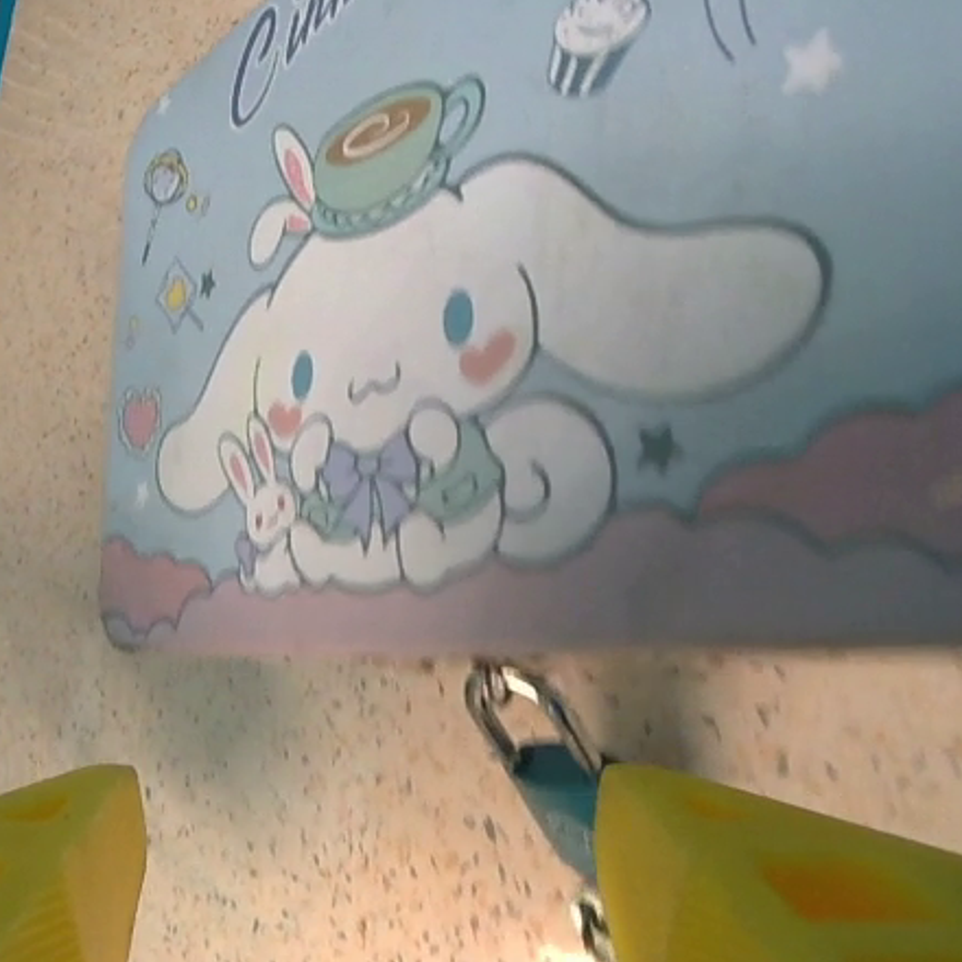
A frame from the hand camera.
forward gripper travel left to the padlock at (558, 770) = 1.9in
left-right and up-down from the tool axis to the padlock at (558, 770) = right: 1.4in / down: 1.6in
